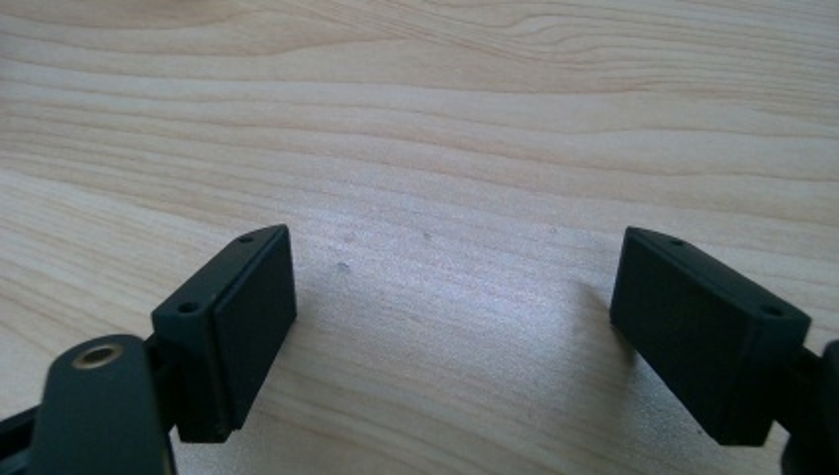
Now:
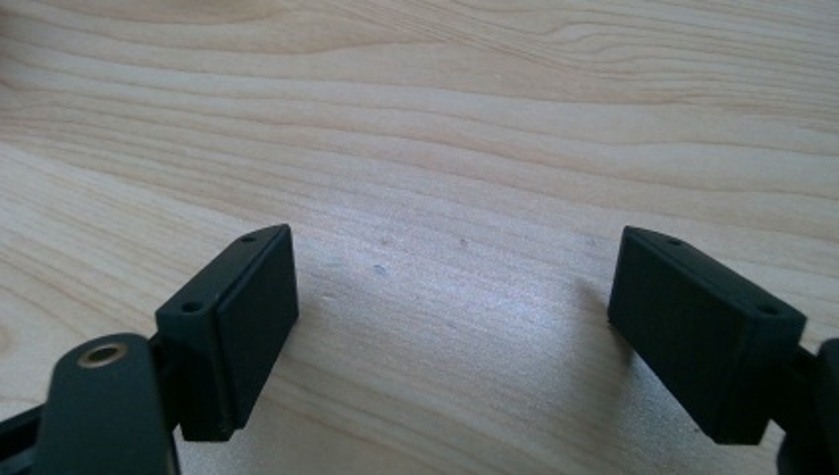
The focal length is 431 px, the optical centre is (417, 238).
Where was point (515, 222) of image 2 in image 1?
[478, 214]
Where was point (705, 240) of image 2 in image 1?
[664, 224]
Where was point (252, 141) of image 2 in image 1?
[213, 144]
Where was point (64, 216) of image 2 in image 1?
[21, 227]
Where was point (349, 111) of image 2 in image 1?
[311, 111]
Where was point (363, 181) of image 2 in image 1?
[325, 179]
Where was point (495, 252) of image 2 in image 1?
[458, 244]
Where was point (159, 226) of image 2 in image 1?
[120, 233]
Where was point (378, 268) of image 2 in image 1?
[342, 265]
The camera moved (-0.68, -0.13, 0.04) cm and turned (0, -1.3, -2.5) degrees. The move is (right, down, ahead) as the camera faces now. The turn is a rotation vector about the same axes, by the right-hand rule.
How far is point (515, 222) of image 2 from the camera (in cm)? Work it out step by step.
Same point in image 1: (478, 214)
Lens distortion: small
Corrected for the turn = (478, 214) rotated by (0, 1.3, 2.5) degrees = (489, 217)
Disparity in x = 489 − 515 = -26 px
Pixels from centre = 489 − 417 = 72 px
Depth = (focal length × move right − pixels from centre × move ahead) / disparity = (431 × (-0.68) − 72 × 0.04) / (-26) = (-293.08 − 2.88) / (-26) = -295.96 / (-26) = 11.4 cm
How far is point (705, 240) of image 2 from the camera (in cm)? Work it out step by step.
Same point in image 1: (664, 224)
Lens distortion: small
Corrected for the turn = (664, 224) rotated by (0, 1.3, 2.5) degrees = (678, 235)
Disparity in x = 678 − 705 = -27 px
Pixels from centre = 678 − 417 = 261 px
Depth = (focal length × move right − pixels from centre × move ahead) / disparity = (431 × (-0.68) − 261 × 0.04) / (-27) = (-293.08 − 10.44) / (-27) = -303.52 / (-27) = 11.2 cm
